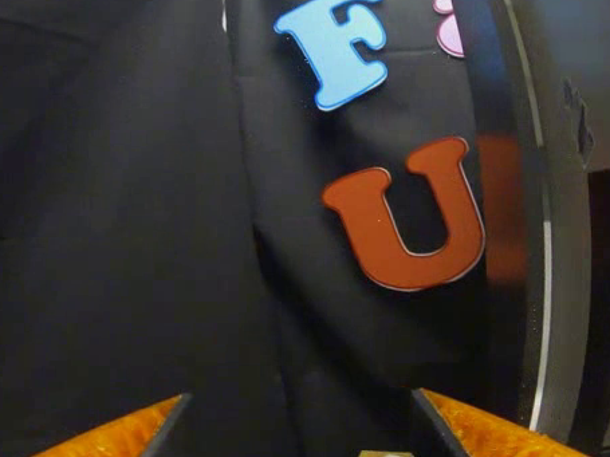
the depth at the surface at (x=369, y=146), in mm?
It's roughly 922 millimetres from the lens.

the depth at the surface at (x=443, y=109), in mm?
It's roughly 861 millimetres from the lens.

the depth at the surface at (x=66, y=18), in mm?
It's roughly 543 millimetres from the lens.

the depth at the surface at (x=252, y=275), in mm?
It's roughly 958 millimetres from the lens.

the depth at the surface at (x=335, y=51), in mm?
It's roughly 898 millimetres from the lens.

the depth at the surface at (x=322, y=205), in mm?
It's roughly 968 millimetres from the lens.

